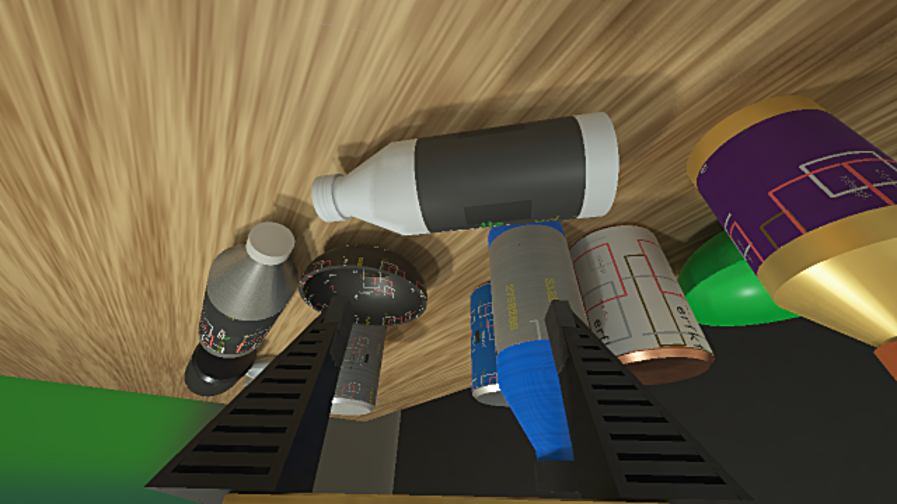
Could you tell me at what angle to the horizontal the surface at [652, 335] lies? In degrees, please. approx. 90 degrees
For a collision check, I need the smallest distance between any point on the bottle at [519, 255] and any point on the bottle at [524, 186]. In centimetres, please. approx. 3cm
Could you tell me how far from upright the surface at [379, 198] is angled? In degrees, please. approx. 49 degrees
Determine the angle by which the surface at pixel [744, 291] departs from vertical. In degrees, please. approx. 40 degrees
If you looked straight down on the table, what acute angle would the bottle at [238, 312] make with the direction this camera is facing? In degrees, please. approx. 35 degrees
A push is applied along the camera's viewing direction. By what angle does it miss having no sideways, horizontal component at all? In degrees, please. approx. 53 degrees
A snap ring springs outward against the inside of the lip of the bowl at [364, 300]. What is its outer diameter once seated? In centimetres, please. approx. 11cm
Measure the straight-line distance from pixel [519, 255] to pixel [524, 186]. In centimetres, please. approx. 8cm
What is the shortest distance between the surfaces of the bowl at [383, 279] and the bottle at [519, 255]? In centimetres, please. approx. 6cm
